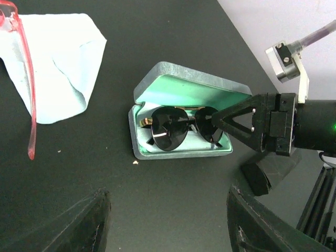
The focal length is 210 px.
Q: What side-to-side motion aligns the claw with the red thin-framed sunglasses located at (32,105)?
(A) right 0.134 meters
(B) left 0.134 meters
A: (B) left 0.134 meters
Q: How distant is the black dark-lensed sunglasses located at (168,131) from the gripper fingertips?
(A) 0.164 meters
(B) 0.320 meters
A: (A) 0.164 meters
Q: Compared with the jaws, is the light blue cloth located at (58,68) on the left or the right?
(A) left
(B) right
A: (A) left
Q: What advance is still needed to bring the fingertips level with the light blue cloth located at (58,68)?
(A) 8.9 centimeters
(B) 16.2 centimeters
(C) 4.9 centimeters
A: (B) 16.2 centimeters
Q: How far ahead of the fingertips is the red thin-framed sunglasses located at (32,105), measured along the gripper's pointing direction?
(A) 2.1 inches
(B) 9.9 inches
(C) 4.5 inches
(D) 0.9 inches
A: (C) 4.5 inches
